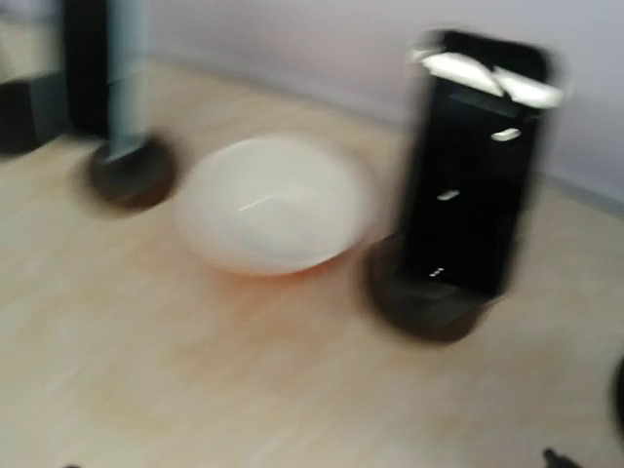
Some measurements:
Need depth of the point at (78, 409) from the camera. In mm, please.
around 290 millimetres
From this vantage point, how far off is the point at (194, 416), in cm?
around 29.3 centimetres
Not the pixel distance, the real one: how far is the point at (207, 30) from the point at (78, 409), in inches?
around 15.4 inches
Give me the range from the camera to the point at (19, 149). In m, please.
around 0.413 metres
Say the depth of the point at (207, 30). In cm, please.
around 50.1 centimetres
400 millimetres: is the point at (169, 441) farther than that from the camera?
no
